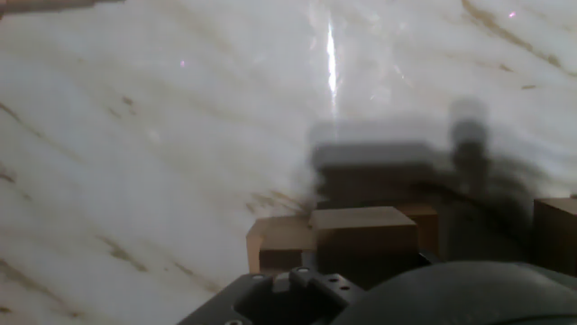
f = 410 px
**Question:** Kindly provide the distance between the spot at (347, 113) and the spot at (431, 130). In cm, please.
**Answer:** Approx. 7.2 cm.

**Question:** Estimate depth: the spot at (431, 130). In cm, please.
**Answer:** Approx. 34.5 cm.

**Question:** What is the distance between the camera and the spot at (138, 25), in cm?
**Answer:** Approx. 35.4 cm.

**Question:** Not the pixel distance, the real one: how far is the spot at (185, 285) from the spot at (138, 25), in cm?
**Answer:** Approx. 23.8 cm.

